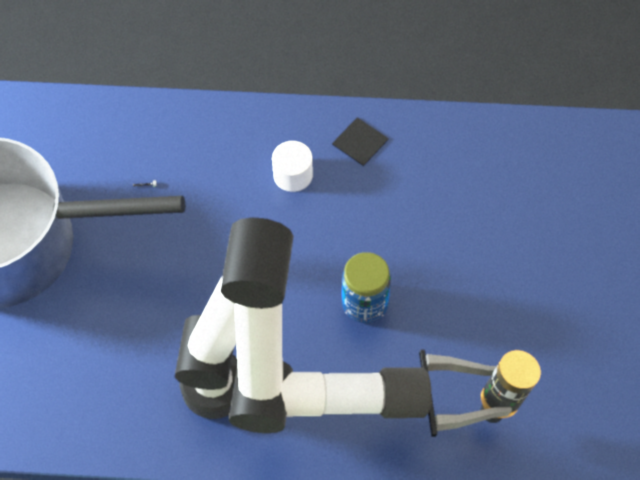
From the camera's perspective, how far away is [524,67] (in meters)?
2.62

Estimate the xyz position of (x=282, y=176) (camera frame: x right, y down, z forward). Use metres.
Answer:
(-0.052, -0.088, 1.642)

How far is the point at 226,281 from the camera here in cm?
116.5

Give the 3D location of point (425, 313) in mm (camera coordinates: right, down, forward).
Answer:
(140, 98, 1584)

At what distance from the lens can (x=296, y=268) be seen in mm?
1617

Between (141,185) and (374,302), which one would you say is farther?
(141,185)

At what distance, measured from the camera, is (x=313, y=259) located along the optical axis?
162.3cm

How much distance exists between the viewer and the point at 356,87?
259.6 centimetres

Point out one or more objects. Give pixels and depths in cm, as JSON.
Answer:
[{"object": "tile", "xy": [360, 141], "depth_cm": 170.6}, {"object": "bottle", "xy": [510, 383], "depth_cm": 136.1}]

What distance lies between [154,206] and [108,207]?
0.06 metres

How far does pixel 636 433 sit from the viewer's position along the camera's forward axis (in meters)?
1.50

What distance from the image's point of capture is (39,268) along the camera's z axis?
5.096 feet

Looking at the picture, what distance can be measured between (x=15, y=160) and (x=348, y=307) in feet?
1.63

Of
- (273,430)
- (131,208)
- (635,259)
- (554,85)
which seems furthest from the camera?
(554,85)

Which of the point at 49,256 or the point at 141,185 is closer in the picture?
the point at 49,256

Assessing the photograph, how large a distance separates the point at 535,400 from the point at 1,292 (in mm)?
706

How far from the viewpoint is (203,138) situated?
5.628ft

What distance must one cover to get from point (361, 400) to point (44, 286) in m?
0.49
